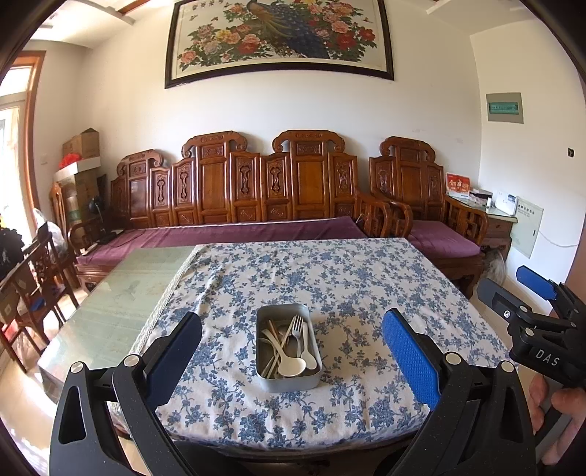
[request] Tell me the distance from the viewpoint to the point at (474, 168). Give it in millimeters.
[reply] 1542 millimeters
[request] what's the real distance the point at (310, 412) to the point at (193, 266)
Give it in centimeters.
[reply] 65.4 centimeters
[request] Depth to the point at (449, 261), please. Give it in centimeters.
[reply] 109.3 centimeters
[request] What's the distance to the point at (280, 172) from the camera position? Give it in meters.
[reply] 1.536 meters
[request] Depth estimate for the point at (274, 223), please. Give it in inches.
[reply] 61.2 inches
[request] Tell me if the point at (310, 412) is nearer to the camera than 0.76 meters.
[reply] yes
